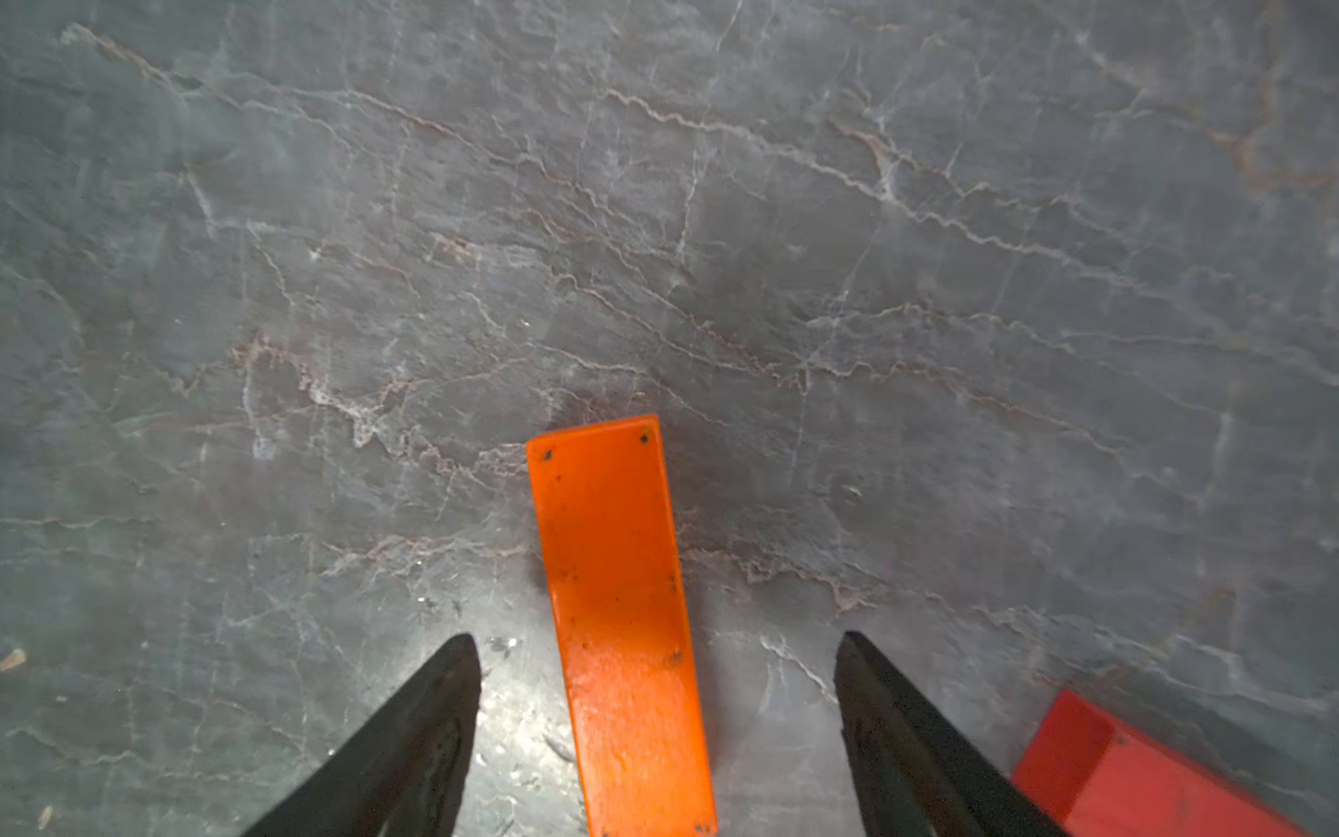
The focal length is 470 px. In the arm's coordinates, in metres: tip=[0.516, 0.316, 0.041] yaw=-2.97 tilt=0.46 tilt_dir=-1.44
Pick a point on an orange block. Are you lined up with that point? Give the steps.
Orange block: at (597, 469)
Where the gripper would land: (660, 648)
Error right in the image ≈ -0.015 m
Error up in the image ≈ 0.038 m
Image right, in the arm's axes = (cos(yaw), sin(yaw)) = (cos(-2.97), sin(-2.97)) = (-0.985, -0.171)
Image up, in the arm's axes = (-sin(yaw), cos(yaw)) = (0.171, -0.985)
Move = error right × image right + error up × image up = -0.015 × (-0.985, -0.171) + 0.038 × (0.171, -0.985) = (0.021, -0.035) m
Target = tip + move = (0.516, 0.316) + (0.021, -0.035) = (0.537, 0.281) m
Distance to move = √(0.021² + (-0.035)²) = 0.041 m
Lined up (within 0.02 m)? 0.041 ≥ 0.02, so no
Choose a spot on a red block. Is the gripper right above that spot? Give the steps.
Red block: at (1113, 786)
Where the gripper would land: (660, 648)
Error right in the image ≈ 0.102 m
Error up in the image ≈ -0.028 m
Image right, in the arm's axes = (cos(yaw), sin(yaw)) = (cos(-2.97), sin(-2.97)) = (-0.985, -0.171)
Image up, in the arm's axes = (-sin(yaw), cos(yaw)) = (0.171, -0.985)
Move = error right × image right + error up × image up = 0.102 × (-0.985, -0.171) + (-0.028) × (0.171, -0.985) = (-0.105, 0.010) m
Target = tip + move = (0.516, 0.316) + (-0.105, 0.010) = (0.411, 0.326) m
Distance to move = √((-0.105)² + 0.010²) = 0.105 m
Lined up (within 0.02 m)? 0.105 ≥ 0.02, so no
